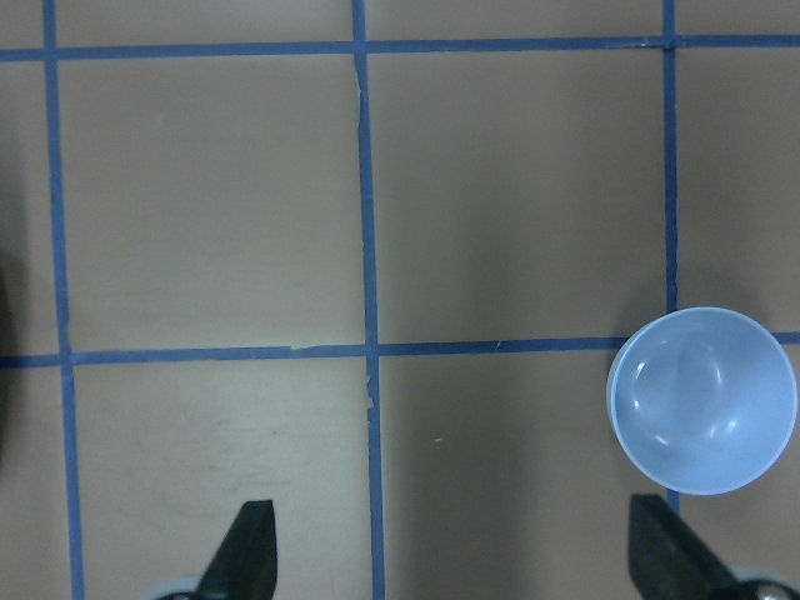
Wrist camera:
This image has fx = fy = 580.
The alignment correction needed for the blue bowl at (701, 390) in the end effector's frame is 22.5 cm to the right and 4.8 cm down.
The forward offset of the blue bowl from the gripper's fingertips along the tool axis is 30.3 cm.
